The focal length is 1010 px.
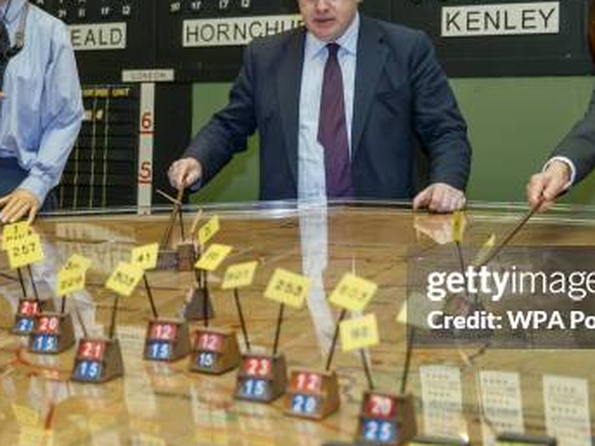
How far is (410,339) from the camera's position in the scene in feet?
3.31

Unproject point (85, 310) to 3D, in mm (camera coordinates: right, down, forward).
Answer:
(-253, 104, 1215)

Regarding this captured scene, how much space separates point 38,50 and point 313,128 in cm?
69

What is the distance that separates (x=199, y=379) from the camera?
0.93m

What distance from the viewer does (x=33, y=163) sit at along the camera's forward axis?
222 centimetres

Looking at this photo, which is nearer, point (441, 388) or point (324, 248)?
point (441, 388)

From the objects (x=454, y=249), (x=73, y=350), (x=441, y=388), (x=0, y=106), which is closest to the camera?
(x=441, y=388)

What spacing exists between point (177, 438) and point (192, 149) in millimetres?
1811

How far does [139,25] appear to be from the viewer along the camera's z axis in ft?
12.4

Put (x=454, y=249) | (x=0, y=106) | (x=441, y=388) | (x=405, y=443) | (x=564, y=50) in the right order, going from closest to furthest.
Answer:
(x=405, y=443)
(x=441, y=388)
(x=454, y=249)
(x=0, y=106)
(x=564, y=50)

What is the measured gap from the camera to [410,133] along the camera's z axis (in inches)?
101

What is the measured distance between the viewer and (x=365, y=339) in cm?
81

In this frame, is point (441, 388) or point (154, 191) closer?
point (441, 388)

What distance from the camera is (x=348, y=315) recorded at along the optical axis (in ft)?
3.67

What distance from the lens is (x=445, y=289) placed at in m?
1.26

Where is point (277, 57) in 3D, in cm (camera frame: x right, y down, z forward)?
(-5, -43, 259)

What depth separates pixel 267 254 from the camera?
1.58 m

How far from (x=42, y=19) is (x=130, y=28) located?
1529 mm

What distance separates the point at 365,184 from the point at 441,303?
134 cm

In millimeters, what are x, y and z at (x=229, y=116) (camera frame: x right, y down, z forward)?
(-181, -281, 2659)

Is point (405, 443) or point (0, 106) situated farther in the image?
point (0, 106)

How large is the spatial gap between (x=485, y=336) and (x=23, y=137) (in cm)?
148

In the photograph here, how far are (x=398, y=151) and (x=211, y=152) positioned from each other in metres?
0.47
